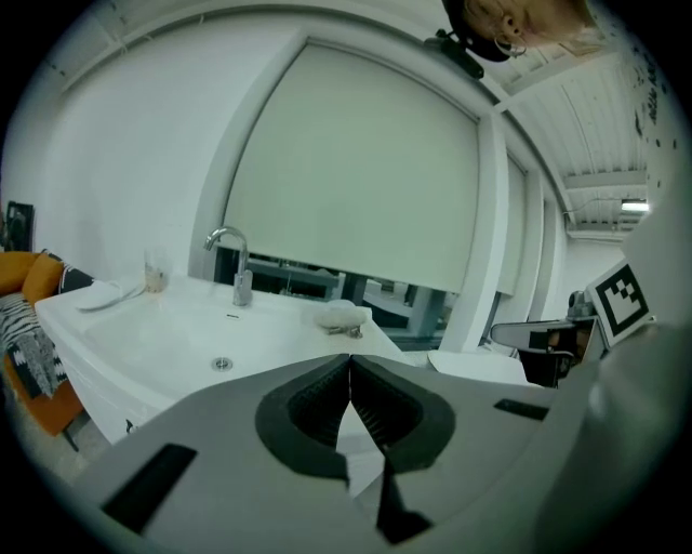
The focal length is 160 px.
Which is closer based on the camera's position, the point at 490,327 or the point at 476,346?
the point at 476,346

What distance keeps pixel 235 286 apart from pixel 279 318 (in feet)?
0.60

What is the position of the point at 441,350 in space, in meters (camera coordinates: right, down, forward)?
(0.750, 0.606, 1.120)

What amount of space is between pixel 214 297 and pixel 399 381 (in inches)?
25.95

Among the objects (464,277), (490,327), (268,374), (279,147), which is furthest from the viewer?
(490,327)

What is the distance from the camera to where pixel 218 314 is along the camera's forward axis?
1.446 ft

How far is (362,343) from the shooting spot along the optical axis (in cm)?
48.8

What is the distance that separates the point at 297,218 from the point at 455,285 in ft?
3.66

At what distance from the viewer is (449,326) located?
111.0cm

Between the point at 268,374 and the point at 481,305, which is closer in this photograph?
the point at 268,374

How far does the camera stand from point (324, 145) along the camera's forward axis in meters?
0.70

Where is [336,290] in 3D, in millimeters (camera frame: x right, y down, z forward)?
(-94, 147, 1438)

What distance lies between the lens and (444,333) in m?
1.13

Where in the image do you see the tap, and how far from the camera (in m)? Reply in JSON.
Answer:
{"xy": [242, 287], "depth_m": 0.461}

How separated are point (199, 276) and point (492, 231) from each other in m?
1.72

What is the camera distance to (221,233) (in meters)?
0.38

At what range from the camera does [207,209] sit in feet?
1.73

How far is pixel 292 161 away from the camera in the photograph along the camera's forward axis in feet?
2.22
